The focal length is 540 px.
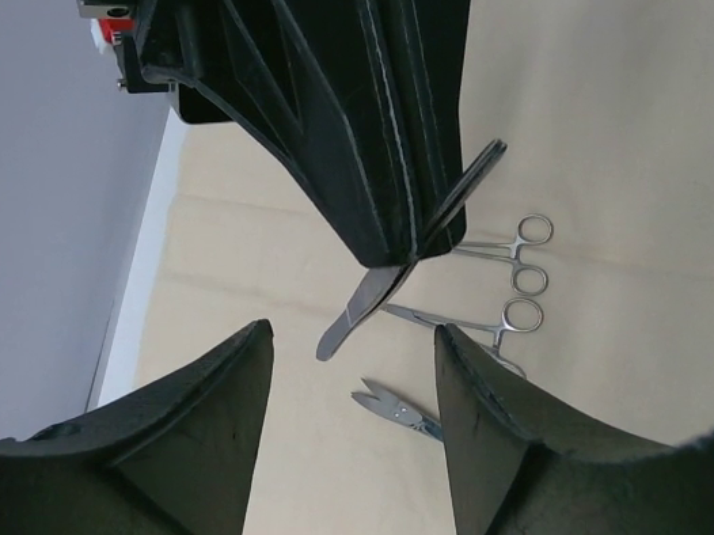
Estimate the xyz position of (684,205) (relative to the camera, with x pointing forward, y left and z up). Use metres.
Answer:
(0.321, -0.202, 0.038)

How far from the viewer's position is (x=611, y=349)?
334mm

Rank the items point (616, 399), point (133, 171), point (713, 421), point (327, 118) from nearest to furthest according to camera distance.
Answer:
point (327, 118), point (713, 421), point (616, 399), point (133, 171)

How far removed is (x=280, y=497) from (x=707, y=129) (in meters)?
0.429

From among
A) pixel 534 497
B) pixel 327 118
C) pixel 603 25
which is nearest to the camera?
pixel 534 497

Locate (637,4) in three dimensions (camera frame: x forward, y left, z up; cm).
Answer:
(35.1, -18.9, 17.7)

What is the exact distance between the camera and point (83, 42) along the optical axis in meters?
0.597

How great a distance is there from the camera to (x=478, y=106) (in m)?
0.409

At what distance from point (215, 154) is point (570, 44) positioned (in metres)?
0.365

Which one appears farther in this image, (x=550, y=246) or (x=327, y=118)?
(x=550, y=246)

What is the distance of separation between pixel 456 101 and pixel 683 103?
295mm

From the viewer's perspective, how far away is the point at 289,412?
1.552 ft

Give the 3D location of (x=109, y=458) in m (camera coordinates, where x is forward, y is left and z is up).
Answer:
(0.061, 0.028, -0.022)

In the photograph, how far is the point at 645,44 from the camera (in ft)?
1.133

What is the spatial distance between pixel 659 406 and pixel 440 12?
0.298 meters

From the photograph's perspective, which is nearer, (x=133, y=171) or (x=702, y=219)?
(x=702, y=219)

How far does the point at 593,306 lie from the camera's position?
1.125 feet

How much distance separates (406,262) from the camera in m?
0.104

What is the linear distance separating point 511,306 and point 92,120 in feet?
1.713

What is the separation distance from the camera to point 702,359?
0.305 meters

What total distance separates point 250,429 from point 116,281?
62.2 cm

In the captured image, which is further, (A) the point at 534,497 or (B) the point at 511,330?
(B) the point at 511,330

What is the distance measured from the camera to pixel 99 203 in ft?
2.139
